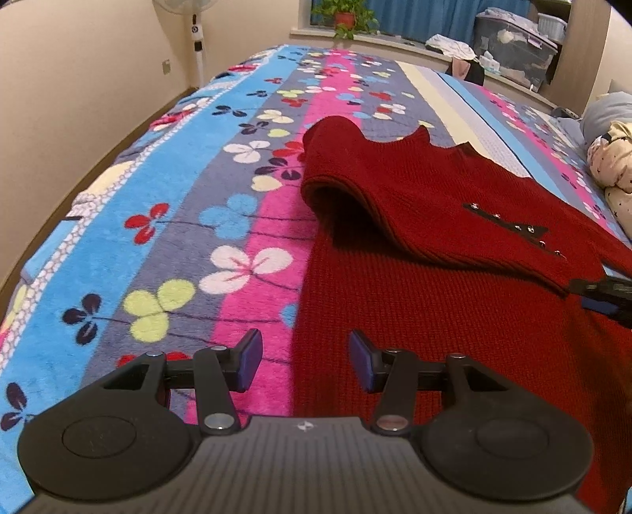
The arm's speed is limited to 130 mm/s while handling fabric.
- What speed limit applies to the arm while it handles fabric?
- The arm is limited to 130 mm/s.
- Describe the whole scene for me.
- A dark red knitted garment lies on a bed covered with a colourful striped, floral spread, with a black gripper in the foreground. Behind the bed are a window with blue curtains, a potted plant and a storage bin, and part of a fan stands by the wall.
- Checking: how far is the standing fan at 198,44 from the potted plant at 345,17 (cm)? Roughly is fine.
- The Euclidean distance from the standing fan at 198,44 to the potted plant at 345,17 measures 98 centimetres.
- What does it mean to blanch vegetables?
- Boil them briefly, then cool them quickly.
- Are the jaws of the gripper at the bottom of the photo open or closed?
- The gripper's jaws are open, with a gap between them.
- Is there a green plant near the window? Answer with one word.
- Yes
